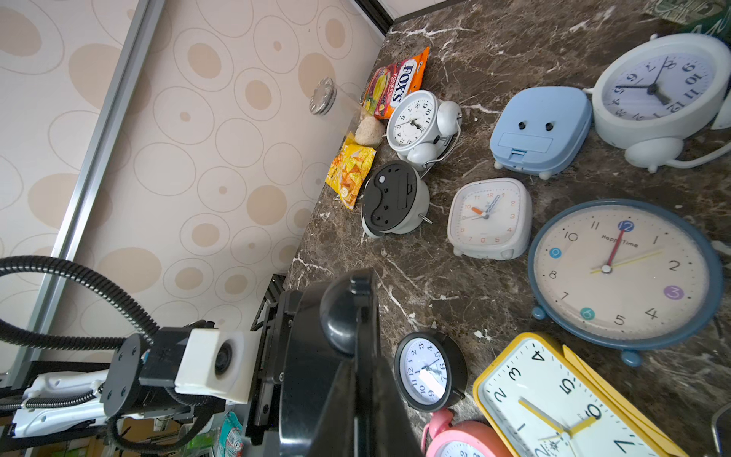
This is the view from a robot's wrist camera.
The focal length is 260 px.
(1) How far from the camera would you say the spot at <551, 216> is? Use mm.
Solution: 301 millimeters
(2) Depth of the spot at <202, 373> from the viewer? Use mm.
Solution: 151 millimeters
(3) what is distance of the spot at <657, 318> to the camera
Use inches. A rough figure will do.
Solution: 8 inches
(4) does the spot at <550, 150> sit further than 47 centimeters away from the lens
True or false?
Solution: false
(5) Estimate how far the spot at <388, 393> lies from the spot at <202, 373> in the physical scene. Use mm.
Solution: 134 millimeters
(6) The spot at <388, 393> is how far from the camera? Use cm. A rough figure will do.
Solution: 7 centimeters
